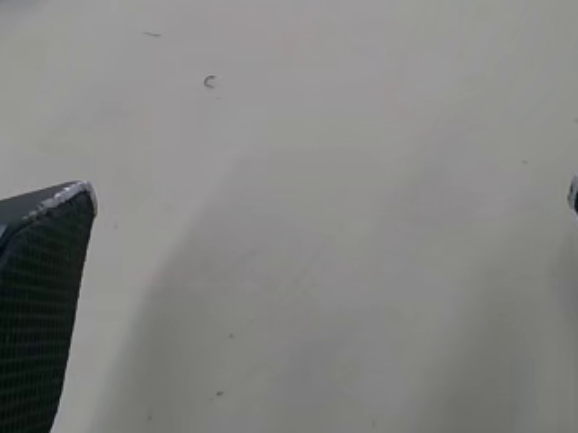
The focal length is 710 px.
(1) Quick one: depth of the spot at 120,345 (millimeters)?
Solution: 120 millimeters, roughly.
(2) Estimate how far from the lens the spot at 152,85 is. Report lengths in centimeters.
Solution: Roughly 14.6 centimeters.
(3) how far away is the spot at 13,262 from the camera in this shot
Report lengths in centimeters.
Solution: I'd say 7.0 centimeters.
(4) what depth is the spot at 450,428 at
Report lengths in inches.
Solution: I'd say 4.4 inches.
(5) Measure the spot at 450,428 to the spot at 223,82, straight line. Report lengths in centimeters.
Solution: The distance is about 7.9 centimeters.
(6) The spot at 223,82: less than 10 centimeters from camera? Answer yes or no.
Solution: No.
